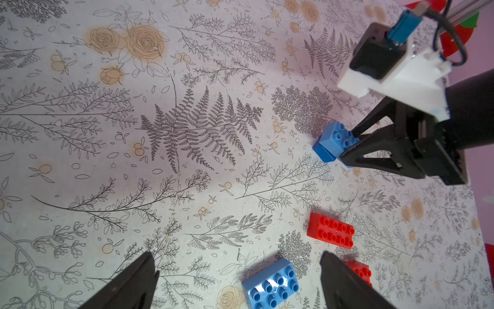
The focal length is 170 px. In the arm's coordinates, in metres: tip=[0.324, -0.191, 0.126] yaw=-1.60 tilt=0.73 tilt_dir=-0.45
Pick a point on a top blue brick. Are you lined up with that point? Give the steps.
Top blue brick: at (268, 289)
Going straight down, the gripper lands at: (206, 225)
Gap right in the picture: about 0.070 m
Gap up in the picture: about -0.066 m
Picture right, in the arm's axes = (cos(yaw), sin(yaw)) = (cos(-1.60), sin(-1.60)) = (-0.029, -1.000)
Picture up, in the arm's axes = (-sin(yaw), cos(yaw)) = (1.000, -0.029)
Move = gap right * picture right + gap up * picture up = 0.070 * (-0.029, -1.000) + (-0.066) * (1.000, -0.029) = (-0.068, -0.068) m
Goal = tip + move = (0.324, -0.191) + (-0.068, -0.068) = (0.256, -0.259) m
Distance to move = sqrt((-0.068)^2 + (-0.068)^2) = 0.096 m
Lined up (within 0.02 m)? 0.096 >= 0.02, so no
